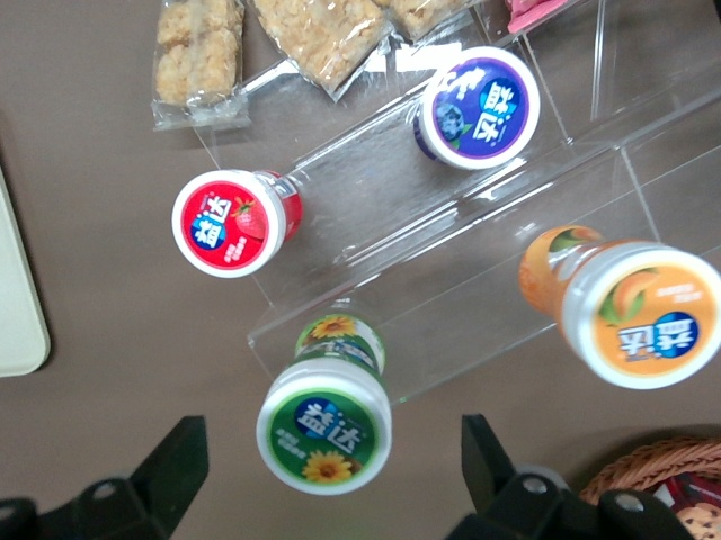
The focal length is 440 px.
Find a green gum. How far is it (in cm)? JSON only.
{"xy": [325, 425], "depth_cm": 17.0}
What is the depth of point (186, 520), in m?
0.462
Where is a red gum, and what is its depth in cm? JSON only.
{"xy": [231, 222], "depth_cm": 21.6}
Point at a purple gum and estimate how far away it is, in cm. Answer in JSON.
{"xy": [478, 107], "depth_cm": 20.0}
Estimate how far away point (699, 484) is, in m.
0.358
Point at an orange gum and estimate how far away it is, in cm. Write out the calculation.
Location: (635, 309)
Edges: (603, 378), (634, 242)
Span in pixels = sqrt((634 - 603)**2 + (378 - 242)**2) = 139 px
Real span ~ 5.2 cm
Depth = focal length * real span / span in pixels = 440 * 5.2 / 139 = 16.5 cm
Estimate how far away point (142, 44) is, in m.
0.360
